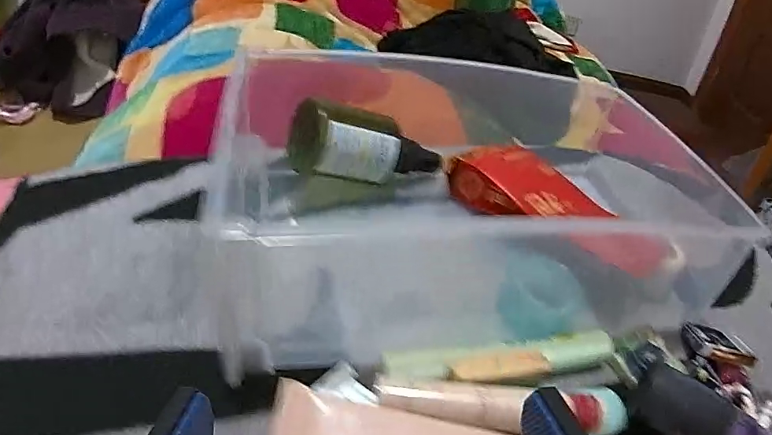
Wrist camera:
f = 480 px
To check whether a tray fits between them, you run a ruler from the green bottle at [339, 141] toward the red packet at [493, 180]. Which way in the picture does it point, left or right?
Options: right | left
right
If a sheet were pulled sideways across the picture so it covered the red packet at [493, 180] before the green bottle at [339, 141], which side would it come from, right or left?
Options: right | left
right
